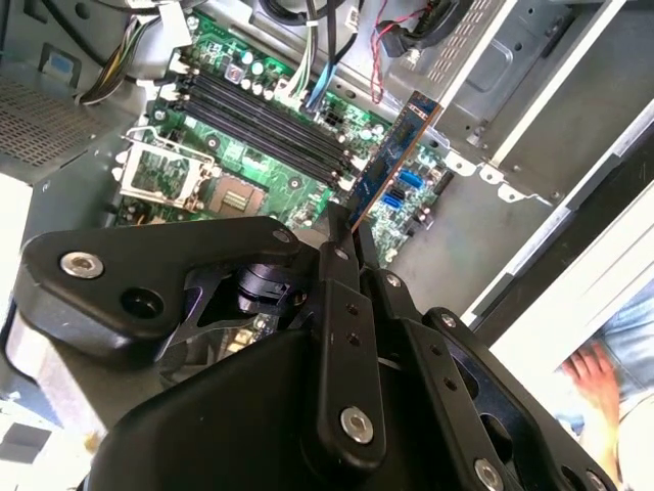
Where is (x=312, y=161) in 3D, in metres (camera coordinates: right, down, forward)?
(-0.011, -0.069, 0.335)

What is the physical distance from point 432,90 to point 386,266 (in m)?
0.211

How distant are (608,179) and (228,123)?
25.4 cm

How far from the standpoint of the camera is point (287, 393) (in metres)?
0.071

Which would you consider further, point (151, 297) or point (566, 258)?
point (566, 258)

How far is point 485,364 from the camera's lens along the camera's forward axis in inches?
4.04

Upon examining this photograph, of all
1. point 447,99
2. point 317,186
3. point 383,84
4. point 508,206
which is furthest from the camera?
point 317,186

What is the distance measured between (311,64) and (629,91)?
18.5 centimetres

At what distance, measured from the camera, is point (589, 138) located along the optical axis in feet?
0.779

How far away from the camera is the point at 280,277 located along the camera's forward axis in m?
0.107

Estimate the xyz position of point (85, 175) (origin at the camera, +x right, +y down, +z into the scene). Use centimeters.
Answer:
(-15.5, -4.5, 25.9)

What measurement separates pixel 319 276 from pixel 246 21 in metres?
0.259

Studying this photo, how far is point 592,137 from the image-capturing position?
235 millimetres

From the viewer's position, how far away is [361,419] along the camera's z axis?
2.53 inches

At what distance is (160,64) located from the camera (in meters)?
0.305

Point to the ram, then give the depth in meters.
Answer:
(394,154), 0.141 meters

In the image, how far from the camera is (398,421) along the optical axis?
0.248 ft
